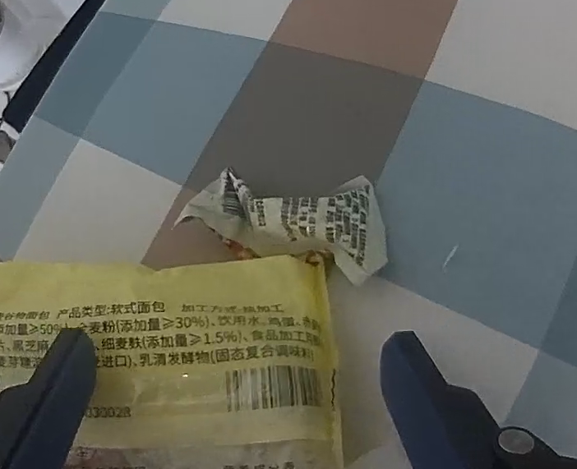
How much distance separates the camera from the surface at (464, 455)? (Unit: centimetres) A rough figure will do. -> About 7 centimetres
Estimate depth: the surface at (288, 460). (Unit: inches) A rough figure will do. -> About 4 inches
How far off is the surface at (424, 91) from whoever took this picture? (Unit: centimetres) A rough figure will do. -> About 15 centimetres
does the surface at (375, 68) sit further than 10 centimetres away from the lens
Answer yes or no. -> Yes
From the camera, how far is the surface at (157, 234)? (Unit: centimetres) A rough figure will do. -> About 17 centimetres
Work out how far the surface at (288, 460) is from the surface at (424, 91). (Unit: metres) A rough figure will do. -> About 0.11 metres
